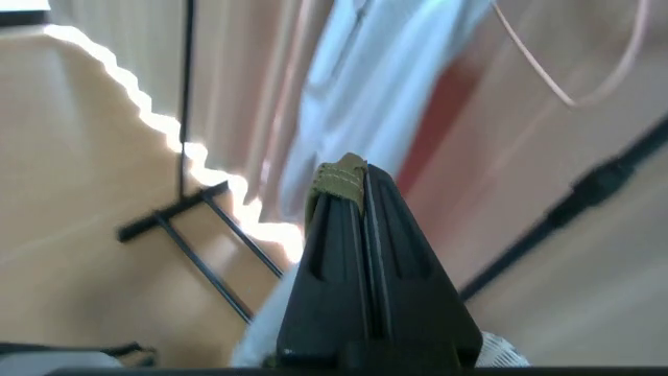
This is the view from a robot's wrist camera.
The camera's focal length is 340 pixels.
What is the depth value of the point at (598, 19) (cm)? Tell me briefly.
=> The point at (598, 19) lies at roughly 44.4 cm from the camera.
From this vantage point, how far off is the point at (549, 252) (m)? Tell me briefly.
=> The distance from the camera to the point at (549, 252) is 0.653 m.
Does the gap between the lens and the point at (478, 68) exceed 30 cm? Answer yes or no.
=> Yes
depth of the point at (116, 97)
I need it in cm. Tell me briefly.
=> The camera sees the point at (116, 97) at a depth of 124.8 cm.
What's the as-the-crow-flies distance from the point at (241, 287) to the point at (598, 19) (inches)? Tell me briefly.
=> Straight-line distance, the point at (241, 287) to the point at (598, 19): 35.9 in.
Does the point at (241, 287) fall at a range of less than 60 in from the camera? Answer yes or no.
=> Yes
